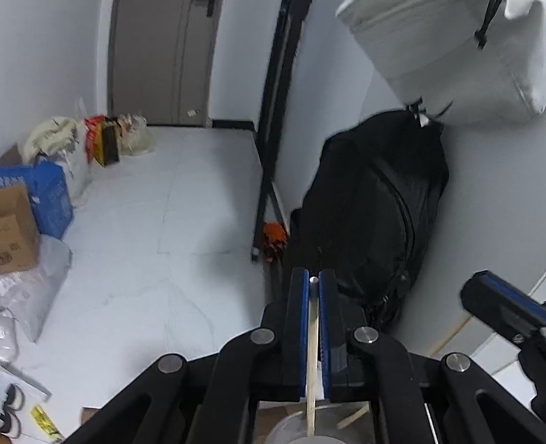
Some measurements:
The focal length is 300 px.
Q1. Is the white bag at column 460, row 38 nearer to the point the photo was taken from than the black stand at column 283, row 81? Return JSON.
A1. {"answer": true}

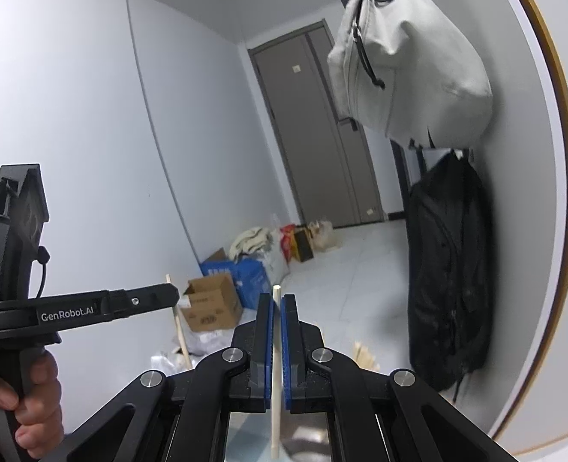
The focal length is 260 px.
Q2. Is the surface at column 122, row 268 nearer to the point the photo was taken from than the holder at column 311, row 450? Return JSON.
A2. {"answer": false}

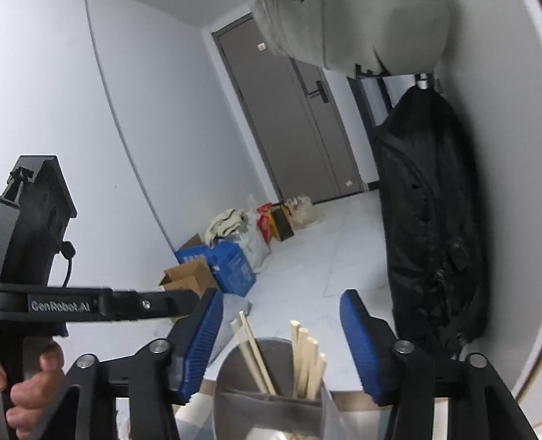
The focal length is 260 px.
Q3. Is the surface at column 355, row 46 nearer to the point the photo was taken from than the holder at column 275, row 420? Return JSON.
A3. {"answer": false}

